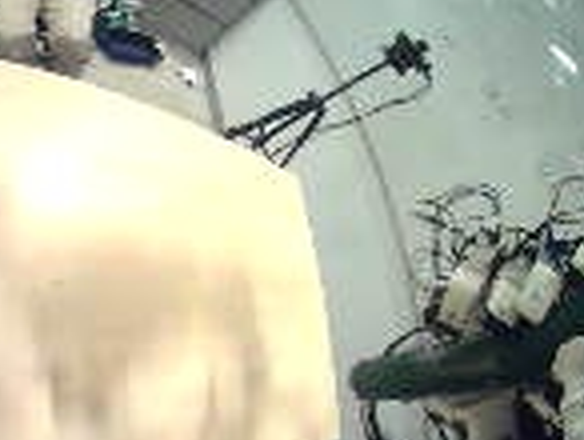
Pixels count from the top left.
Compare the point at [378, 342] with the point at [34, 194]: which one is closer to the camera?
Options: the point at [378, 342] | the point at [34, 194]
Answer: the point at [34, 194]
camera distance: the point at [138, 302] less than the point at [106, 398]?
Options: No | Yes
Answer: No
What's the z-distance of the point at [78, 146] from the camera?
Options: 24.3 centimetres | 62.8 centimetres | 39.1 centimetres | 15.2 centimetres
Answer: 39.1 centimetres
